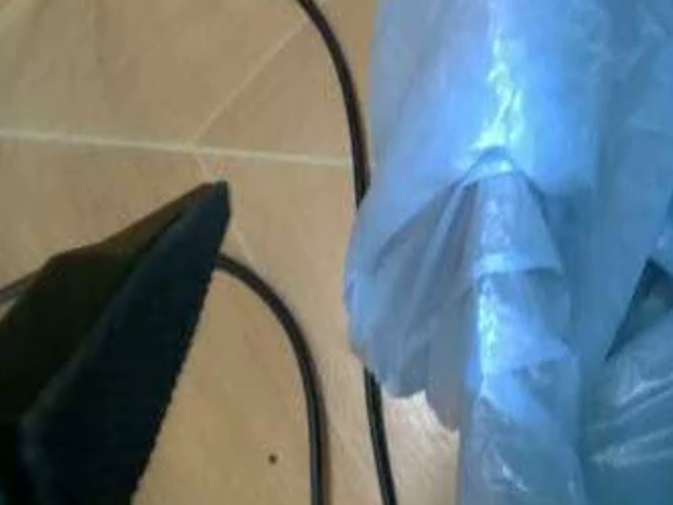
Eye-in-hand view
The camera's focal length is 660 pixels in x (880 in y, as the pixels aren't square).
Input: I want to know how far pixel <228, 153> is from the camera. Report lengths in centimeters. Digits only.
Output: 38.4
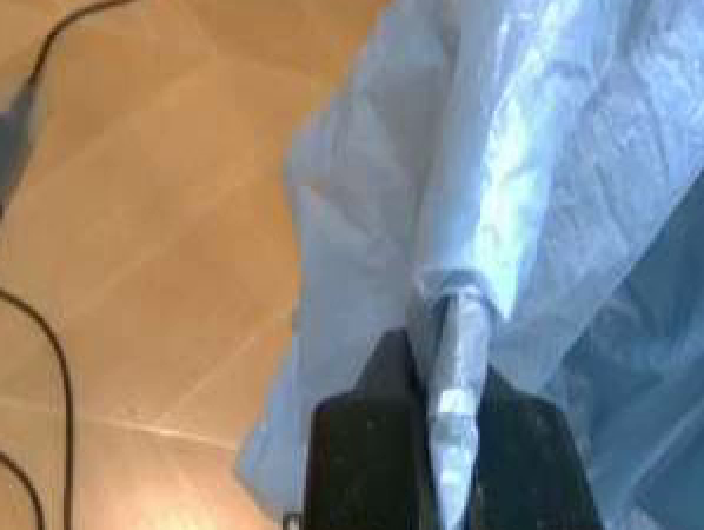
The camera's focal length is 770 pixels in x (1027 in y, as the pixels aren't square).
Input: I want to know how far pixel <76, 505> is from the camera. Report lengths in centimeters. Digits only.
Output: 83.4
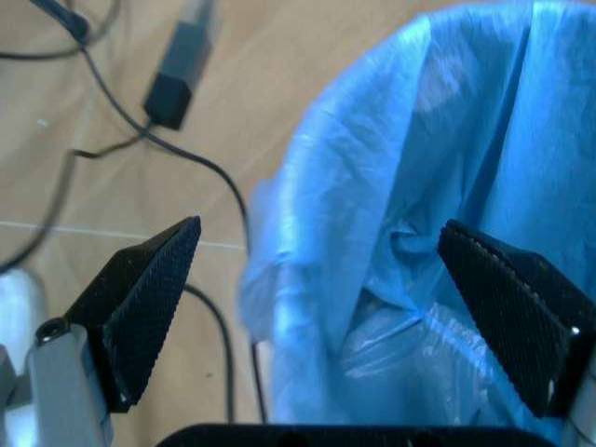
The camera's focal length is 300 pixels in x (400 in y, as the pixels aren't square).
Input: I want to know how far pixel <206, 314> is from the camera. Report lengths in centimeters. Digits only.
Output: 37.6
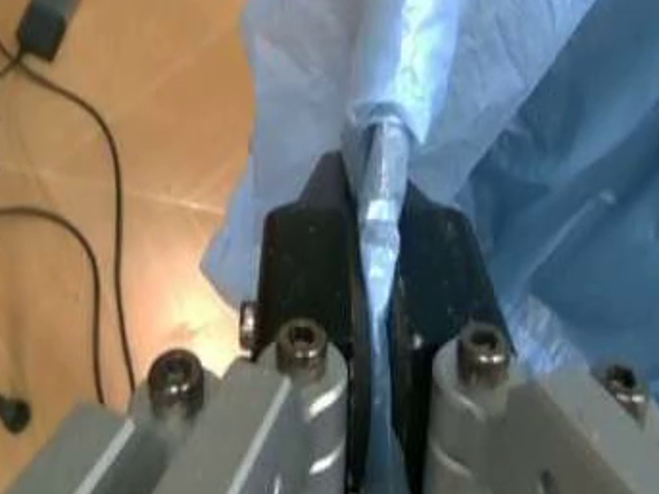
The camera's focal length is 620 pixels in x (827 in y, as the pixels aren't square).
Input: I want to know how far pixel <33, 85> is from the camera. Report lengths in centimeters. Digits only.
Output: 88.4
